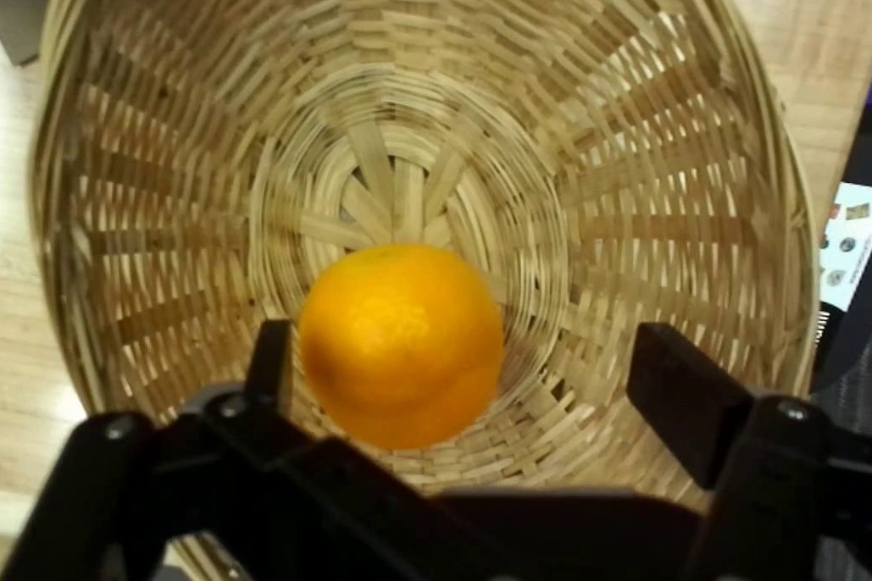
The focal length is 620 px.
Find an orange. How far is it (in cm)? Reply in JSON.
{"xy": [401, 347], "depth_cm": 15.0}
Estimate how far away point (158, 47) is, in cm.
15.9
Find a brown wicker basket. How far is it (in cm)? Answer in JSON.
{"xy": [170, 141], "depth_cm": 17.4}
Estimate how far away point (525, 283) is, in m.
0.20
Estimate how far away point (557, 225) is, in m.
0.19
